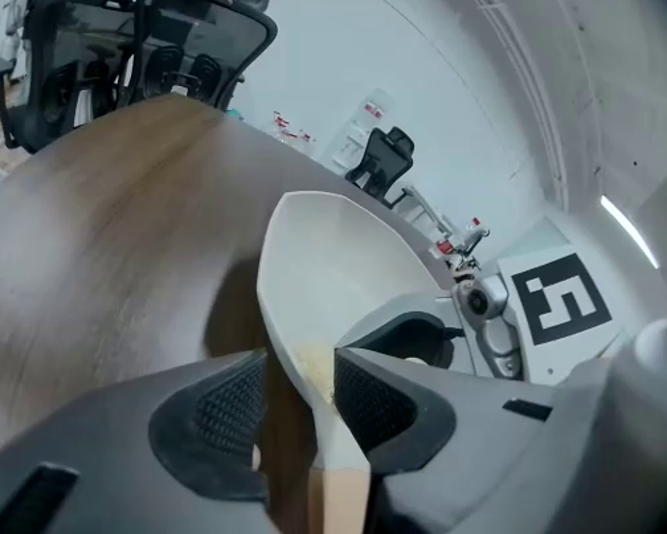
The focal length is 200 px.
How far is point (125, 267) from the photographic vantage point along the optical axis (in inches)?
5.09

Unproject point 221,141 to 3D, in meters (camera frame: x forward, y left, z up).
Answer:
(0.344, 0.235, 0.274)

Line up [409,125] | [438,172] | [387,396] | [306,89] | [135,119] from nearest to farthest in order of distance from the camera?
[387,396]
[135,119]
[306,89]
[409,125]
[438,172]

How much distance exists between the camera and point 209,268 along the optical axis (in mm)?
193

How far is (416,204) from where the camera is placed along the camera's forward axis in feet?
10.174

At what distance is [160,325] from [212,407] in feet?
0.441

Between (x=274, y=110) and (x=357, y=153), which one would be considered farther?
(x=357, y=153)

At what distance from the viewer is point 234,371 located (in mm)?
67

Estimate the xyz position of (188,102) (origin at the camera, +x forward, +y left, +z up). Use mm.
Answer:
(351, 373, 443)

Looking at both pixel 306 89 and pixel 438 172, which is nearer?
pixel 306 89

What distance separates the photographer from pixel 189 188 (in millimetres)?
228

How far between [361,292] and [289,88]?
7.776 feet

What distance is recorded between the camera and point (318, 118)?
6.307 ft

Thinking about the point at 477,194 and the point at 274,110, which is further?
the point at 477,194

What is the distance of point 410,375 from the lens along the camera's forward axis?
0.227 feet

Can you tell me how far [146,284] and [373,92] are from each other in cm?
263.3

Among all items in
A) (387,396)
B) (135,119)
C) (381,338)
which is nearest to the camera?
(387,396)

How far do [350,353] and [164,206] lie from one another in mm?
262

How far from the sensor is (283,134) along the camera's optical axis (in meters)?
1.640

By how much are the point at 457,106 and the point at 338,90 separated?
1.564 m

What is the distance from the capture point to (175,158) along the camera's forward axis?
0.776 ft

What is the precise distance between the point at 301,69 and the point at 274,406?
2.560 metres

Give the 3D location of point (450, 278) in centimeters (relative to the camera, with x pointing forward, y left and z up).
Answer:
(83.0, -50.8, -5.5)
